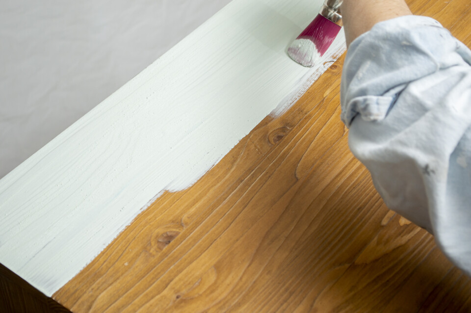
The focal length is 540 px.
- distance from camera to the spot at x=157, y=201: 63 cm.
- distance from camera to the wood knot at pixel x=164, y=237: 61 cm.
- larger camera distance the spot at x=381, y=55 or the spot at x=307, y=1: The spot at x=307, y=1.
- depth to the spot at x=398, y=178: 52 cm.
- spatial distance the wood knot at pixel x=164, y=237 to the spot at x=157, y=201: 5 cm.
